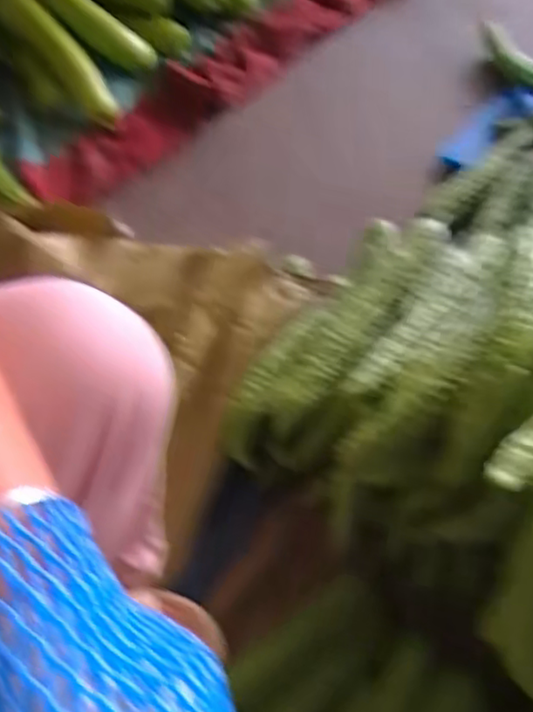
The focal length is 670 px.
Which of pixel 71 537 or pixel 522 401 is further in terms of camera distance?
pixel 522 401

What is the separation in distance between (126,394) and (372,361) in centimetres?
27.8

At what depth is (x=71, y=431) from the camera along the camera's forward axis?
0.395 metres

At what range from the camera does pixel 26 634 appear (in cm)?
25.5

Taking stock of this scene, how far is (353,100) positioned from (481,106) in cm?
21.6

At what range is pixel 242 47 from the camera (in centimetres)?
116.0

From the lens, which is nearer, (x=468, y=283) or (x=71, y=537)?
(x=71, y=537)

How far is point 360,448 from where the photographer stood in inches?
21.70

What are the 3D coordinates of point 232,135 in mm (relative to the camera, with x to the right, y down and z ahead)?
(-53, -339, 1055)

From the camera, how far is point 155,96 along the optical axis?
1059mm

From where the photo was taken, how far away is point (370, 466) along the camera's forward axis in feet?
1.832

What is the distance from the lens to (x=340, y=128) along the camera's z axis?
45.59 inches

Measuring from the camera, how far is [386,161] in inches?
43.96

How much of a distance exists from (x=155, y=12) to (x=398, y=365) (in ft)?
2.687

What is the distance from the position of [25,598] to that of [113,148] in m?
0.903

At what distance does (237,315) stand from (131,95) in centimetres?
44.5

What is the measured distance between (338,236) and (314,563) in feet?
2.584

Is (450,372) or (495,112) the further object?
(495,112)

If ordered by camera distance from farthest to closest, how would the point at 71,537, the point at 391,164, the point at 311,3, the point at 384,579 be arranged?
the point at 311,3 > the point at 391,164 > the point at 384,579 > the point at 71,537

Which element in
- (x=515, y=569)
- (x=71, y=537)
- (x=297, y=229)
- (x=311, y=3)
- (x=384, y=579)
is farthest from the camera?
(x=297, y=229)

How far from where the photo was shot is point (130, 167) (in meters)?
1.026

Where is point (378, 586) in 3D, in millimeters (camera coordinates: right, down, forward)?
(113, 233, 677)

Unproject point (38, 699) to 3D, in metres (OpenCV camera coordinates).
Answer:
(-0.085, 0.128, 0.245)
